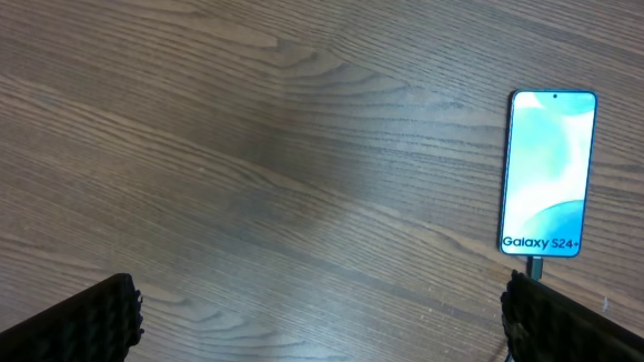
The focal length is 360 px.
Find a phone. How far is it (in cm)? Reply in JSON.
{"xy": [553, 113], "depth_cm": 32.9}
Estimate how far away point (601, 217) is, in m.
0.345
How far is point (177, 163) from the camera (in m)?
0.365
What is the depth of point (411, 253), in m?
0.361
